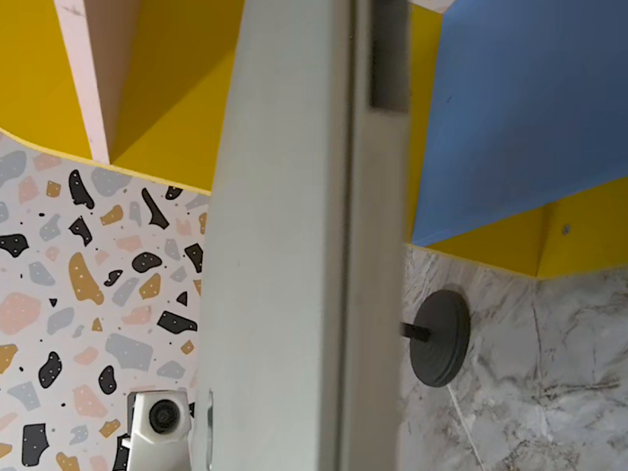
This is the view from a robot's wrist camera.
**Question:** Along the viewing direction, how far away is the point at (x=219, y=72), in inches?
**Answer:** I'd estimate 17.4 in.

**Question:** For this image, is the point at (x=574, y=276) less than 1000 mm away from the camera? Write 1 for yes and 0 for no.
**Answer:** 1

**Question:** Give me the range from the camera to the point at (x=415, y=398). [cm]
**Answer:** About 68.7 cm.

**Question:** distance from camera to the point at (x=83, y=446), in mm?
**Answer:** It's about 734 mm away.

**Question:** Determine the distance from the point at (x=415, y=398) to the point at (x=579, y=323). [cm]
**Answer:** Best guess: 27.6 cm.

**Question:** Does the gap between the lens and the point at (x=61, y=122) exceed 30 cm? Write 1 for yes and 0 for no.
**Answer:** 1

